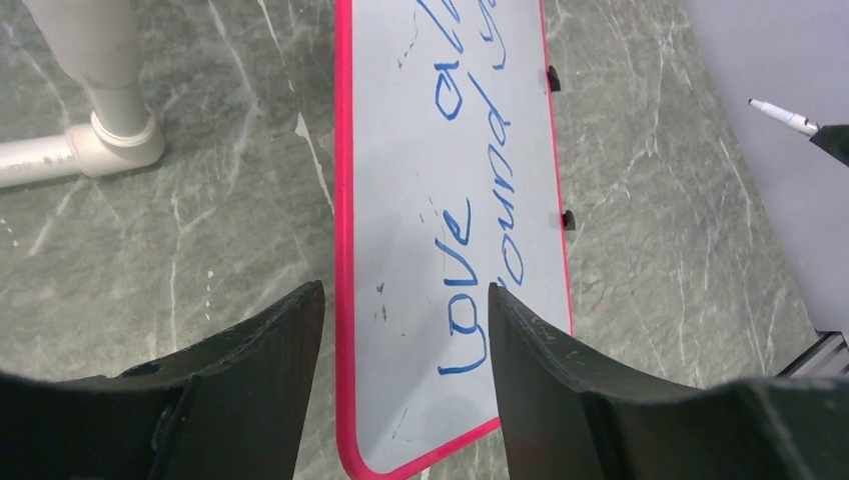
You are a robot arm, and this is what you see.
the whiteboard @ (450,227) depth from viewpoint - 22.8 cm
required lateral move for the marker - Right
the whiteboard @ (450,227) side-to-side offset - Right by 1.9 cm
